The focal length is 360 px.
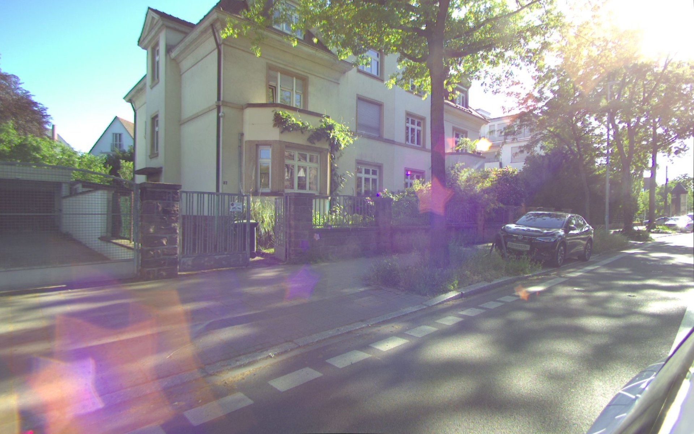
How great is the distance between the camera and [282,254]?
9710 mm

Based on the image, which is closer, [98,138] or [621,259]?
[621,259]

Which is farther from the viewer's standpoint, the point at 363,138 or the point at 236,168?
the point at 363,138

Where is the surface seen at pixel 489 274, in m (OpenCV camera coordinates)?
(3.27, 1.32, 7.99)

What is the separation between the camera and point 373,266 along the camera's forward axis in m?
8.63

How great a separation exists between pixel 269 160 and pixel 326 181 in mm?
2595

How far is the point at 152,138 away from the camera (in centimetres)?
1732

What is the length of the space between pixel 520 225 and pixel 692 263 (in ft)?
18.1

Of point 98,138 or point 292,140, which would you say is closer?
point 292,140

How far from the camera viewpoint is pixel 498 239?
11.5 metres

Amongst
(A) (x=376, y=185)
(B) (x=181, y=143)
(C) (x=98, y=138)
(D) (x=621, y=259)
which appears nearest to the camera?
(D) (x=621, y=259)

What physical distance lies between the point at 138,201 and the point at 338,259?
499 centimetres

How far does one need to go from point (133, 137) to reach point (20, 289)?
18566 mm

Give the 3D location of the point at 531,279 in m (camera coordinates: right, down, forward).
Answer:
(4.46, 1.51, 8.47)

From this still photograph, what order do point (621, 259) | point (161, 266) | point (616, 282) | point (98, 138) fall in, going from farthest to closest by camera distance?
point (98, 138) → point (621, 259) → point (616, 282) → point (161, 266)

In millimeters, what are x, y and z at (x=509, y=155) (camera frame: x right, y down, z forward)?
(18603, -6184, 40030)

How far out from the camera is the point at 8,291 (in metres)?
5.74

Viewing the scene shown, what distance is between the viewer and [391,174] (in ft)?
64.7

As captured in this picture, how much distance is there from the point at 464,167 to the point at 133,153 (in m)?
20.6

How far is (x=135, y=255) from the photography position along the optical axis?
6.84 metres

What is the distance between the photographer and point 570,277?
8665 millimetres

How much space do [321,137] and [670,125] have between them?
33.5 m

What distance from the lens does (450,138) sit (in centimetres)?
2378
